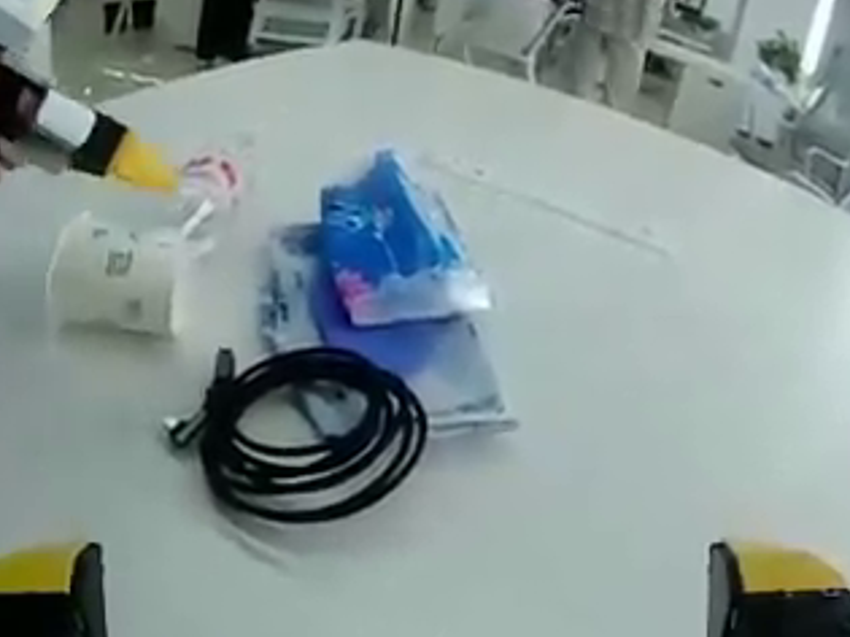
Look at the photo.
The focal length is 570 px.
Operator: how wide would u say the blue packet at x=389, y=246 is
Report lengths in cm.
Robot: 9.1 centimeters
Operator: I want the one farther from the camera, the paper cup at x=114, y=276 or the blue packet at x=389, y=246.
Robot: the blue packet
